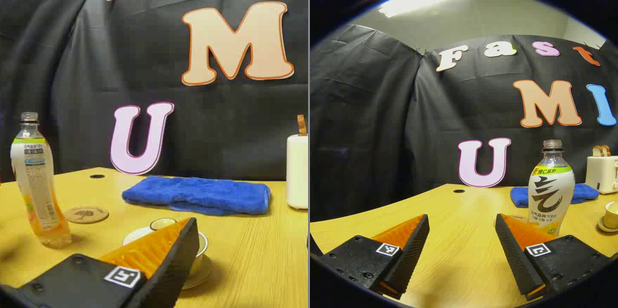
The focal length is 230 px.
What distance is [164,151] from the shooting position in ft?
2.820

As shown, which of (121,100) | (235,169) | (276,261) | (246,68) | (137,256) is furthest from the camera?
(121,100)

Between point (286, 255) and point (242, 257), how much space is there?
0.060 meters

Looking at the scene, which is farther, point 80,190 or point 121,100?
point 121,100

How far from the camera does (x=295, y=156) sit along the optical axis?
36.2 cm

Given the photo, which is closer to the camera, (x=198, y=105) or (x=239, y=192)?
(x=239, y=192)

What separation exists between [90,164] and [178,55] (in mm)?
668

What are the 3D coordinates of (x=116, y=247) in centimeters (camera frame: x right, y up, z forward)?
(-7.5, -16.2, 32.8)

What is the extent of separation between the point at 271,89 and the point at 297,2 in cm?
36.2

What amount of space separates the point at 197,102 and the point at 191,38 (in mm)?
258

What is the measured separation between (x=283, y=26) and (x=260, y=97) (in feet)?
0.913

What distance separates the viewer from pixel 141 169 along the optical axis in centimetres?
85.5

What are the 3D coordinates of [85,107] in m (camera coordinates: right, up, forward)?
(-0.344, 0.224, 1.032)

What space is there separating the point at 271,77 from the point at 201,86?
236 millimetres

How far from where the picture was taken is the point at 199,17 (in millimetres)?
640

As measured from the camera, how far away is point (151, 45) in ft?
2.637

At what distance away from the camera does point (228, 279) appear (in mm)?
223

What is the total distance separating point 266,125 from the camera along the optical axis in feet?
1.999

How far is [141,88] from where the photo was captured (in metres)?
0.883

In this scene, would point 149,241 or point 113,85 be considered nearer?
point 149,241

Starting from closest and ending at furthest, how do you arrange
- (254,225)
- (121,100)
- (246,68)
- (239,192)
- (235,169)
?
(254,225), (239,192), (246,68), (235,169), (121,100)

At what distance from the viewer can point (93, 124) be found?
3.382ft

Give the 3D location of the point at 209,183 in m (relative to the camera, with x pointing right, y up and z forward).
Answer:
(0.139, -0.086, 0.559)
